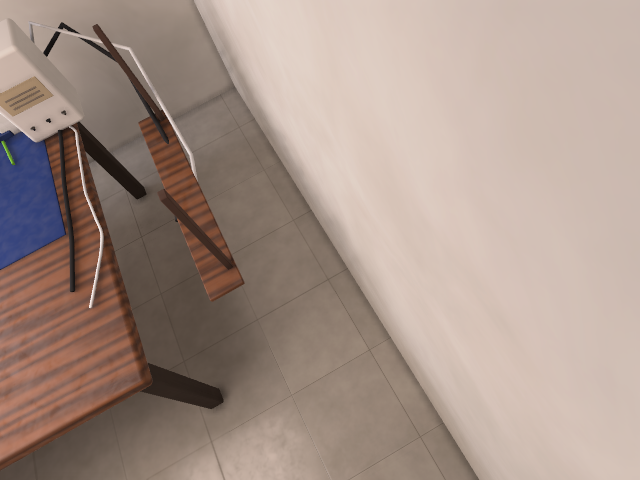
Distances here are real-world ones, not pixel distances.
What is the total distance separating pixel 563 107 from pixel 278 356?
1.875m

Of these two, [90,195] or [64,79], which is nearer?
[90,195]

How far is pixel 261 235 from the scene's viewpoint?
7.572ft

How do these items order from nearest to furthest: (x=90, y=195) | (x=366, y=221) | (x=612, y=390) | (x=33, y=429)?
1. (x=612, y=390)
2. (x=366, y=221)
3. (x=33, y=429)
4. (x=90, y=195)

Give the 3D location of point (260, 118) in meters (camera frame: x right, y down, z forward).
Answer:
(-0.319, -0.652, 2.310)

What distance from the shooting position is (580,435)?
0.492 meters

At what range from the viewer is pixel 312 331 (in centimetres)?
201.6

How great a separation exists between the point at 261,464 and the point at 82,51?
2231 millimetres

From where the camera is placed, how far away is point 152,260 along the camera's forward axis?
2.370 metres

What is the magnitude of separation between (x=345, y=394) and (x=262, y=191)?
1188 mm

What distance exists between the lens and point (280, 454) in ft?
5.920

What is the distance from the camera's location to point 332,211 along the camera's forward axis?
5.004ft

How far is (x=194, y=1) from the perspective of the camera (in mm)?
2328

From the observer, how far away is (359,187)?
2.952 ft

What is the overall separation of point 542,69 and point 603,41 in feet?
0.153

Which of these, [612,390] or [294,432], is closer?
[612,390]

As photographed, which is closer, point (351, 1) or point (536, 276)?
point (536, 276)

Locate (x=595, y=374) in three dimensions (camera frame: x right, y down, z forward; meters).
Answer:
(0.247, 0.121, 0.387)

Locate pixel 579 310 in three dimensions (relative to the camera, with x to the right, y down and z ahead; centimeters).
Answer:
(21.4, 5.8, 35.6)

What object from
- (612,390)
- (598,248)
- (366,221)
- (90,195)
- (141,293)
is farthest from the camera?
(141,293)

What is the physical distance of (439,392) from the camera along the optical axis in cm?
139.7

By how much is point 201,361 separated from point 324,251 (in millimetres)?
798

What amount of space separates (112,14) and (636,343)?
8.529ft
